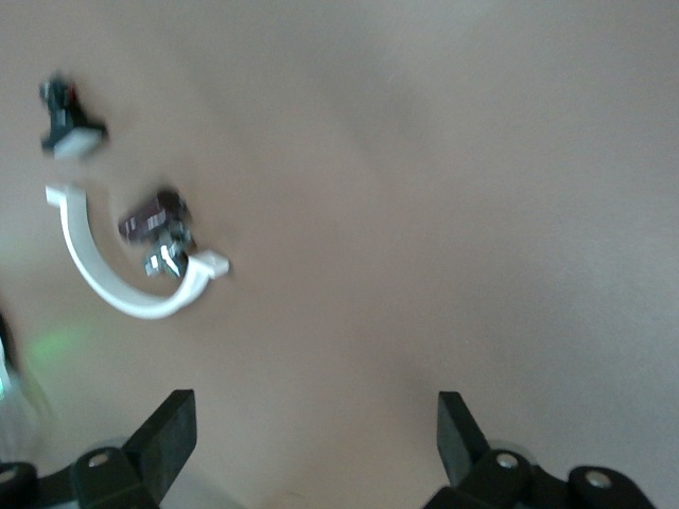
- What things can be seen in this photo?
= A white curved piece, a few small dark objects, part of something at the left edge, and two black gripper fingers on a plain pale surface.
- Compute the depth of the spot at pixel <317, 39> in camera coordinates. (in cm)
= 28.7
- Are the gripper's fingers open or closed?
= Open, spread wide apart
- Looking at this photo, would you say the spot at pixel <107, 270> is nearer to the camera than the point near <159, 216>? Reply YES or NO.
= NO
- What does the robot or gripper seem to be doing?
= It seems to be hovering over a surface with small parts on it, perhaps about to pick one up, though the exact task isn't clear.
